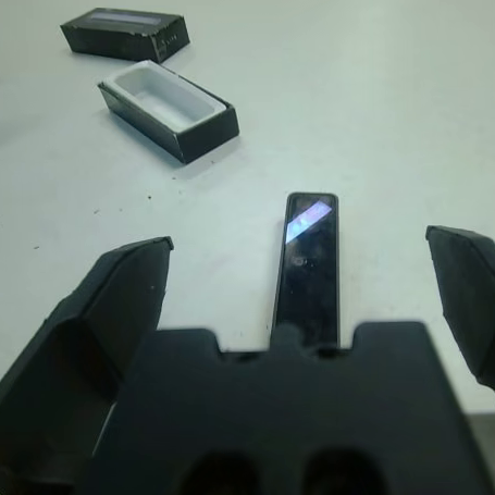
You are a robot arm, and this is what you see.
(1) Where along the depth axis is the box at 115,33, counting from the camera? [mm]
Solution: 297 mm
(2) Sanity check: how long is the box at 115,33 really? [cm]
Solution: 13 cm
